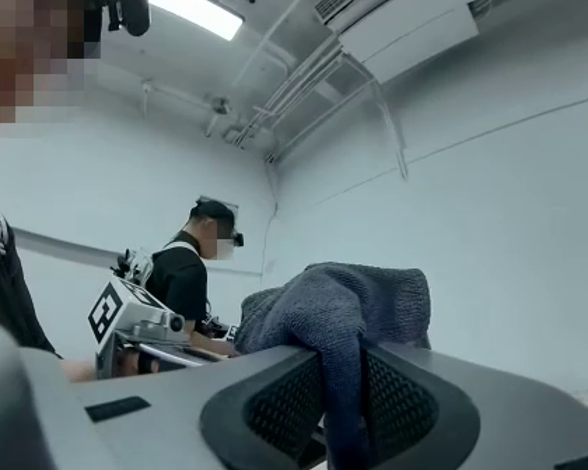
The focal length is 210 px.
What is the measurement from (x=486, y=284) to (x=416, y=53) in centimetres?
164.6

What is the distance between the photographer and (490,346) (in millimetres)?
685

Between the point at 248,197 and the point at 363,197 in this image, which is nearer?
the point at 363,197

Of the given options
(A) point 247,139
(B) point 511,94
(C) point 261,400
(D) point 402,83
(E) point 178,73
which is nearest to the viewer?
(C) point 261,400

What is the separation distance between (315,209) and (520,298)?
1821 mm

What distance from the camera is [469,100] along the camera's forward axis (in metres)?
0.973

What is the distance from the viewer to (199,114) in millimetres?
2419

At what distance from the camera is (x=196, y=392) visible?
0.064 metres

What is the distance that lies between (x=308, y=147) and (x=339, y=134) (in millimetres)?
547

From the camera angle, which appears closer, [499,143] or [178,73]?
[499,143]

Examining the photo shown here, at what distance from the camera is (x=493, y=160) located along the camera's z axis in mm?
830

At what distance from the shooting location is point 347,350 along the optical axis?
0.084m

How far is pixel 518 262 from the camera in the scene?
66.3 cm

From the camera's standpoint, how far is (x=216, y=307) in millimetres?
2325

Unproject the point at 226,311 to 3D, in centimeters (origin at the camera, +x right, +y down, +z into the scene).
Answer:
(-79.2, 85.9, 237.0)

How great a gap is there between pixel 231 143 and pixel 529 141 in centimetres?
308.9

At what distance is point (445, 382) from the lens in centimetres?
5.4

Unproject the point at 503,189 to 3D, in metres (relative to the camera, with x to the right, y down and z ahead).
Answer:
(1.099, -0.252, 0.775)

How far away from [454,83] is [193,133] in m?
2.844

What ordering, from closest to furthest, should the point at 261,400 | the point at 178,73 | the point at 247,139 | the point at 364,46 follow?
the point at 261,400 → the point at 364,46 → the point at 178,73 → the point at 247,139

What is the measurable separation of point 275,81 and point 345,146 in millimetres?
1069

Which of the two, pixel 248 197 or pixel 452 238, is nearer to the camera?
pixel 452 238

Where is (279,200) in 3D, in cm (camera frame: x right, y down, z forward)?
(-20.2, -45.5, 283.7)
